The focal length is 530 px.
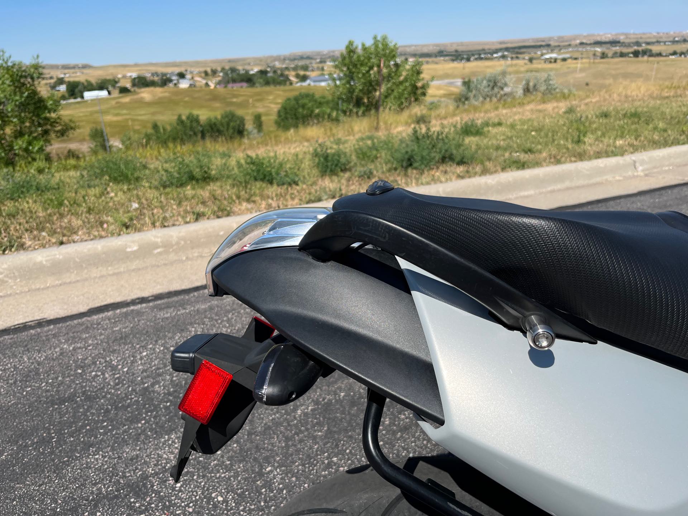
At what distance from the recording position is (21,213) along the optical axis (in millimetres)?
5031

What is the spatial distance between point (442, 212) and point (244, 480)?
173cm

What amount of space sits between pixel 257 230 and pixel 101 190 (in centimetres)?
515

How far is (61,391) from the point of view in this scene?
297 centimetres

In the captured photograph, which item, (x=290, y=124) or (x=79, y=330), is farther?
(x=290, y=124)

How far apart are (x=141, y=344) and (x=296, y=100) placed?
7208 cm

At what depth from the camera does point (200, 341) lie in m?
1.68

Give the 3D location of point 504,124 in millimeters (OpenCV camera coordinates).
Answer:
(3357, -2787, 11156)

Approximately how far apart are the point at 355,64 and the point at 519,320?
101ft

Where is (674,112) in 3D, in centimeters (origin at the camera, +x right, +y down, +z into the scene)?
(687, -302, 1107)

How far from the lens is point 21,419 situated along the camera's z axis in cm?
276

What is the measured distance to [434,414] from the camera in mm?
1173

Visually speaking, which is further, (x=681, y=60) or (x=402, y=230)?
(x=681, y=60)

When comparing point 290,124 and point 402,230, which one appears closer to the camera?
point 402,230

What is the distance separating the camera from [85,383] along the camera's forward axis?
9.95 feet

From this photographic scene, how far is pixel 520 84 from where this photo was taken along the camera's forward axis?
28047 mm

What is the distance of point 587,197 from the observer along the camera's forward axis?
259 inches

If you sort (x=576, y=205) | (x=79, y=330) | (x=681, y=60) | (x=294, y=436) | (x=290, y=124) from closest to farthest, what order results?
1. (x=294, y=436)
2. (x=79, y=330)
3. (x=576, y=205)
4. (x=290, y=124)
5. (x=681, y=60)

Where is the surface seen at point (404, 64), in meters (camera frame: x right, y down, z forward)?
(3.65, -11.70, 32.25)

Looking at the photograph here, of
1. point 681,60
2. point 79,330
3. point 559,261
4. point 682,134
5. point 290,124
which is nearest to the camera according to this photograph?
point 559,261

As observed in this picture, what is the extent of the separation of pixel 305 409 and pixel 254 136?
1330 cm

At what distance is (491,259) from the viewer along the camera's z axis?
1104mm

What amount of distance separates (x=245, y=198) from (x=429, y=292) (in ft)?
15.7
